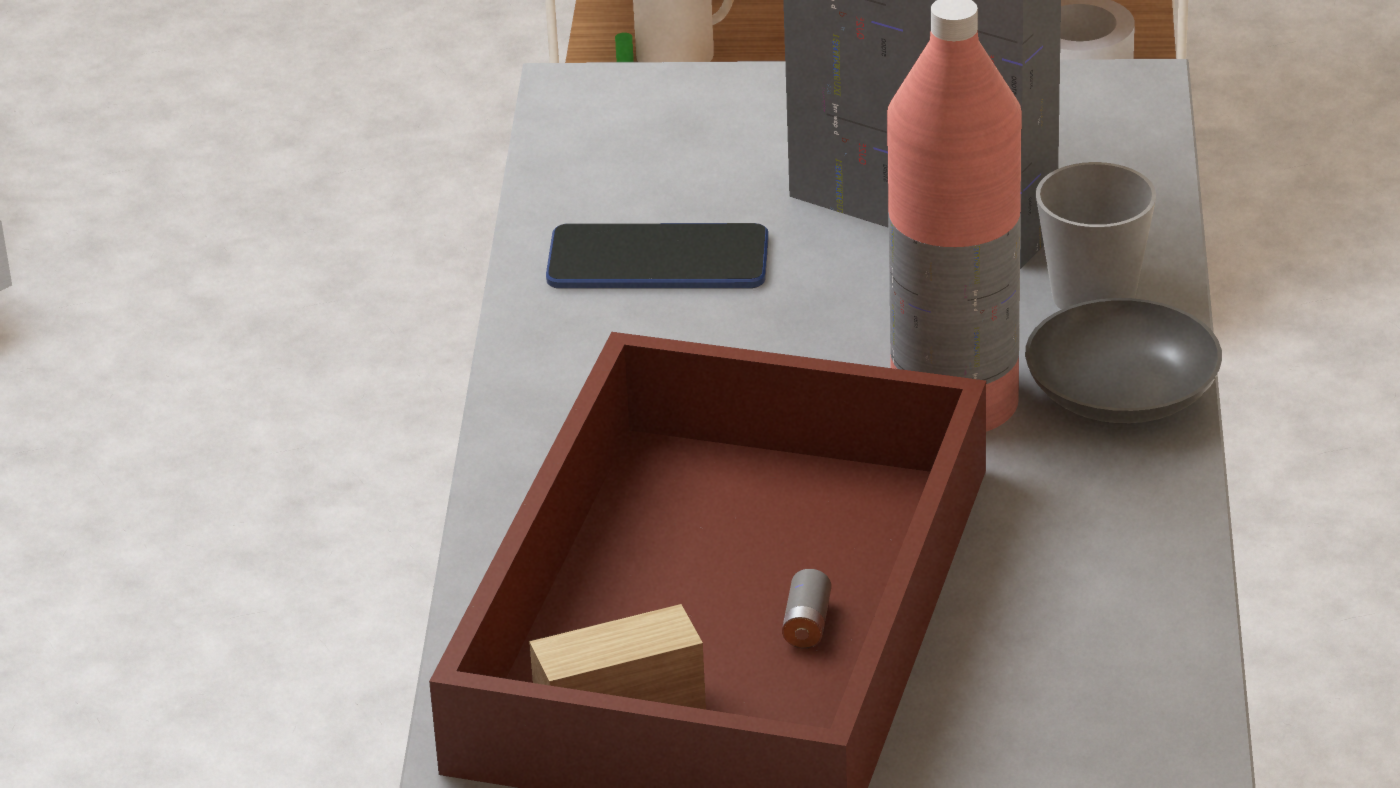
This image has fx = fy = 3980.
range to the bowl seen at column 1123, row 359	277 cm
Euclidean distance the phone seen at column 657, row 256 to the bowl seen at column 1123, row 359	36 cm
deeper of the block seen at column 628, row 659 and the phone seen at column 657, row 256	the phone
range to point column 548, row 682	242 cm
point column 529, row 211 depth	296 cm
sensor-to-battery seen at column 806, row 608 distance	252 cm
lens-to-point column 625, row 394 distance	271 cm
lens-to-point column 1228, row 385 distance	420 cm
